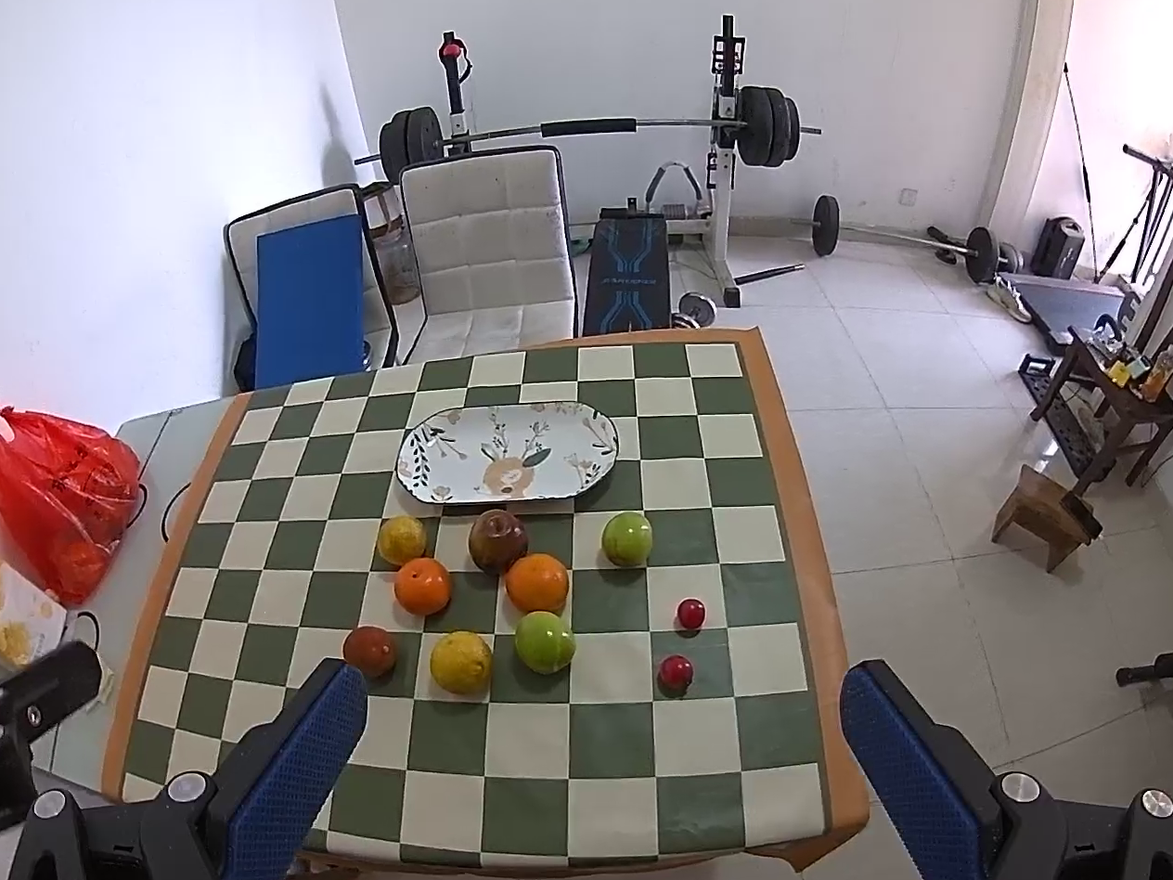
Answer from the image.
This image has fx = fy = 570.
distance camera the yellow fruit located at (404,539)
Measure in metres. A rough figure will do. 0.60 metres
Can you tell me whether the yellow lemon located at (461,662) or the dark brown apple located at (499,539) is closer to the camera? The yellow lemon
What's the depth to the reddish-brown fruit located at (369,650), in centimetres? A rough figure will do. 53 centimetres
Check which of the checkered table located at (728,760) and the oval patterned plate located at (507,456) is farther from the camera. The oval patterned plate
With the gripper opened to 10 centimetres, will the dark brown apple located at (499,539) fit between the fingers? Yes
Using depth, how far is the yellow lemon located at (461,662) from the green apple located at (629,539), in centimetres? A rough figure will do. 21 centimetres
